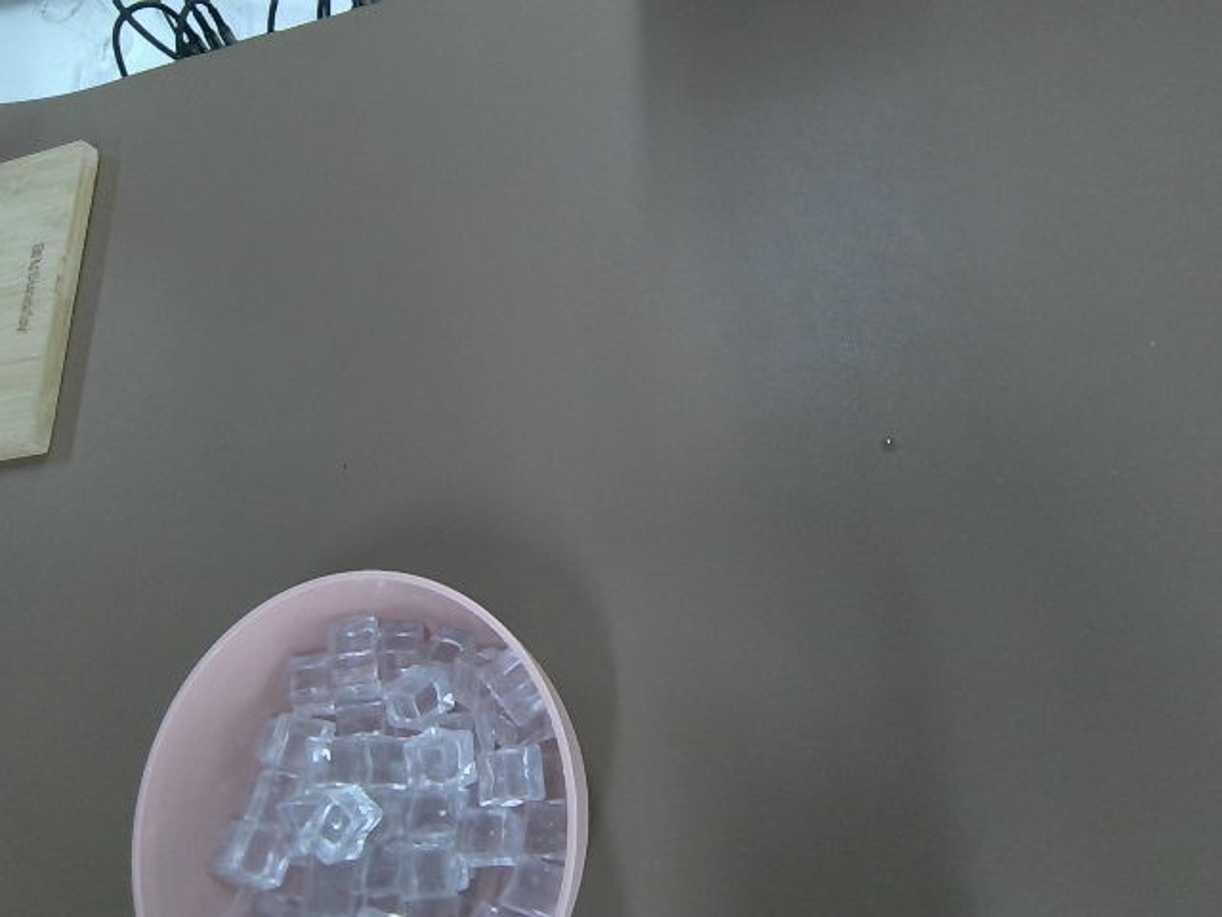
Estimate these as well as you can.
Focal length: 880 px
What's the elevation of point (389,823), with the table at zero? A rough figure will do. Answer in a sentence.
It's 3 inches up.
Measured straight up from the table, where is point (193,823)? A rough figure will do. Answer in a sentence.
Its height is 3 inches.
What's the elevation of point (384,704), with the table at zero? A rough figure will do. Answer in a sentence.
Its height is 2 inches.
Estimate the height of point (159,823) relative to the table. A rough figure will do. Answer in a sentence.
Its height is 4 inches.
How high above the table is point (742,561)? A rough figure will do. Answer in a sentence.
Its height is 0 inches.
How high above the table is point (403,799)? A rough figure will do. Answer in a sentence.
It's 3 inches up.
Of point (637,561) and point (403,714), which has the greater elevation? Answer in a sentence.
Point (403,714) is higher.
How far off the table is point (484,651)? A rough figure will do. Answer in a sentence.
It's 2 inches up.
